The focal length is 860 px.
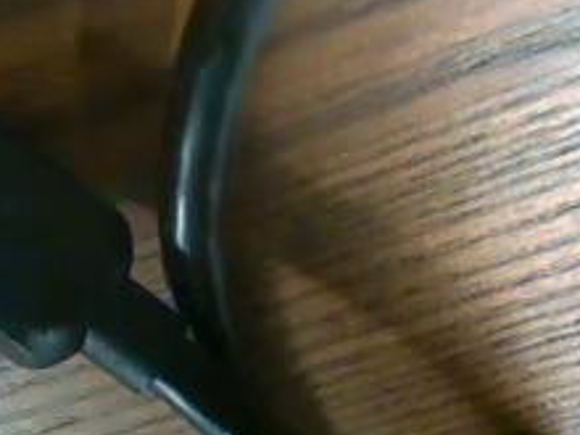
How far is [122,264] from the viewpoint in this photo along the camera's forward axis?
79mm

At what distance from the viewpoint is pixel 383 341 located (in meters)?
0.09

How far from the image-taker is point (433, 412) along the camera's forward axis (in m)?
0.10

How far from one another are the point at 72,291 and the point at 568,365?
0.05 metres

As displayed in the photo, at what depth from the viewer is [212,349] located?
0.281 ft

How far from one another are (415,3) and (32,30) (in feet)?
0.11

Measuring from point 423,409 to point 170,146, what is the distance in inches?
1.64

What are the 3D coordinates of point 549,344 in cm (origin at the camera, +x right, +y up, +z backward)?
(2.6, -1.3, -9.4)

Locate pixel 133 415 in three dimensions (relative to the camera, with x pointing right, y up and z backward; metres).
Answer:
(-0.017, -0.021, -0.092)

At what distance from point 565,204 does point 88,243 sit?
0.148 feet

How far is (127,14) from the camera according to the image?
7.2cm

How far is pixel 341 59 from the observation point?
0.251 feet

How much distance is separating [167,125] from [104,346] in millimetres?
22

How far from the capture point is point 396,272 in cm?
8.7

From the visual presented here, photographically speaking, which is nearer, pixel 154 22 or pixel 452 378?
pixel 154 22

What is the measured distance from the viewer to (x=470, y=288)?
8.9 centimetres

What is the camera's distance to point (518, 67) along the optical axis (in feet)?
0.26

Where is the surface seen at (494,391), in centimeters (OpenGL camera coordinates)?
(2.1, -1.8, -9.6)
